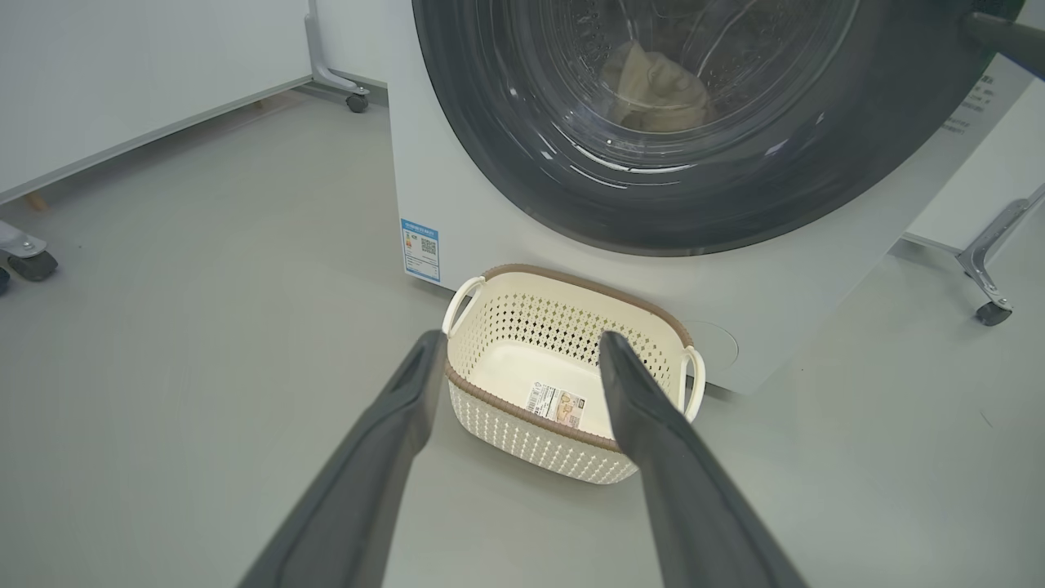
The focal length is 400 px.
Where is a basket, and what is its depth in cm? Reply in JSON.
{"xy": [531, 323], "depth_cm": 60.0}
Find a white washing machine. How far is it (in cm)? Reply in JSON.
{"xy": [643, 144], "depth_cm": 42.8}
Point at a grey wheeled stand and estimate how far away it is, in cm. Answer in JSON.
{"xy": [324, 76], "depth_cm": 124.5}
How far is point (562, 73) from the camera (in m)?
0.435
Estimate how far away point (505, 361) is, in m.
0.596
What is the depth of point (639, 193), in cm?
41.9
